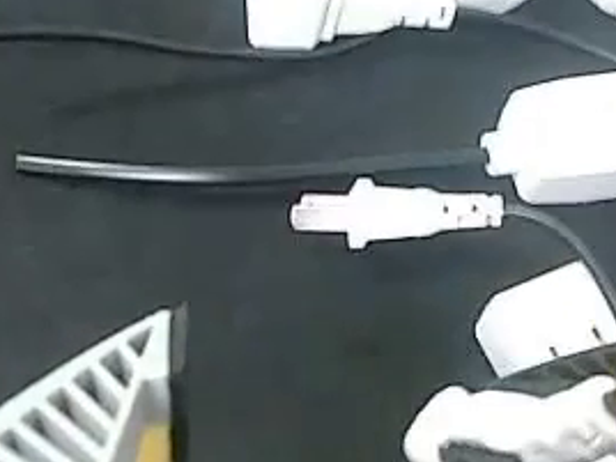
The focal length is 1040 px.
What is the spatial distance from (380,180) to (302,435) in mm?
74

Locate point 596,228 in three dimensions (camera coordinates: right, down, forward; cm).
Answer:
(7.8, -0.1, 29.0)

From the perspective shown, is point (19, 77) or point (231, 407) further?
point (19, 77)

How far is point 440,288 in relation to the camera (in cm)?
27.9

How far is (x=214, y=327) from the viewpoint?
0.885 feet

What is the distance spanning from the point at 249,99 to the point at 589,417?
6.36 inches

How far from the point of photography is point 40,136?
0.942 feet

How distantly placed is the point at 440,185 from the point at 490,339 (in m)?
0.048

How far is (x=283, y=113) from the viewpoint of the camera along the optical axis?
0.975 feet

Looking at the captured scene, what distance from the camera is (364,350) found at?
27.1 centimetres

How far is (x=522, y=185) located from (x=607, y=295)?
0.036 metres

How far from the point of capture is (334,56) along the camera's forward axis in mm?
307

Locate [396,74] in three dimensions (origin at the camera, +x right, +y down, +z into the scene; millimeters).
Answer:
(26, -46, 306)

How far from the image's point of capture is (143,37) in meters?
0.302

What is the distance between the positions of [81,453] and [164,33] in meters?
0.221

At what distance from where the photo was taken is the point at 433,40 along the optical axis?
0.312 m

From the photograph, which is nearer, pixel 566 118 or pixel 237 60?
pixel 566 118

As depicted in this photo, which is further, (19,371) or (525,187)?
(525,187)

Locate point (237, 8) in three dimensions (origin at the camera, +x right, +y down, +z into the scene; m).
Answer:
(-0.021, -0.067, 0.311)

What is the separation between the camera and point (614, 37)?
317 millimetres
